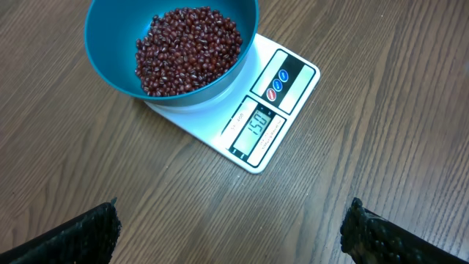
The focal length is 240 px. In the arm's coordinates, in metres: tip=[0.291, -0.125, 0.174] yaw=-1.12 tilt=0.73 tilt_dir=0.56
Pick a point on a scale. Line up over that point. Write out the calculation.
Scale: at (239, 122)
Spot straight below the gripper: (250, 206)
Error right in the picture ≈ -0.010 m
Error up in the picture ≈ 0.094 m
Picture right, in the arm's axes = (cos(yaw), sin(yaw)) = (cos(-1.12), sin(-1.12)) = (0.436, -0.900)
Picture up, in the arm's axes = (-sin(yaw), cos(yaw)) = (0.900, 0.436)
Move = error right · picture right + error up · picture up = -0.010 · (0.436, -0.900) + 0.094 · (0.900, 0.436) = (0.080, 0.050) m
Goal = tip + move = (0.291, -0.125) + (0.080, 0.050) = (0.371, -0.075) m
Length of the move = √(0.080² + 0.050²) = 0.094 m
Lined up before the move (within 0.02 m)? 0.094 ≥ 0.02, so no
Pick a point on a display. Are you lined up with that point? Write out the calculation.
Display: at (251, 133)
Spot straight below the gripper: (250, 206)
Error right in the picture ≈ 0.003 m
Error up in the picture ≈ 0.081 m
Picture right, in the arm's axes = (cos(yaw), sin(yaw)) = (cos(-1.12), sin(-1.12)) = (0.436, -0.900)
Picture up, in the arm's axes = (-sin(yaw), cos(yaw)) = (0.900, 0.436)
Move = error right · picture right + error up · picture up = 0.003 · (0.436, -0.900) + 0.081 · (0.900, 0.436) = (0.074, 0.033) m
Goal = tip + move = (0.291, -0.125) + (0.074, 0.033) = (0.365, -0.092) m
Length of the move = √(0.074² + 0.033²) = 0.081 m
Lined up (within 0.02 m)? 0.081 ≥ 0.02, so no
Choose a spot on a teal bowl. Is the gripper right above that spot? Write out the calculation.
Teal bowl: at (118, 22)
Spot straight below the gripper: (250, 206)
Error right in the picture ≈ -0.140 m
Error up in the picture ≈ 0.193 m
Picture right, in the arm's axes = (cos(yaw), sin(yaw)) = (cos(-1.12), sin(-1.12)) = (0.436, -0.900)
Picture up, in the arm's axes = (-sin(yaw), cos(yaw)) = (0.900, 0.436)
Move = error right · picture right + error up · picture up = -0.140 · (0.436, -0.900) + 0.193 · (0.900, 0.436) = (0.113, 0.210) m
Goal = tip + move = (0.291, -0.125) + (0.113, 0.210) = (0.404, 0.085) m
Length of the move = √(0.113² + 0.210²) = 0.238 m
Lined up (within 0.02 m)? 0.238 ≥ 0.02, so no
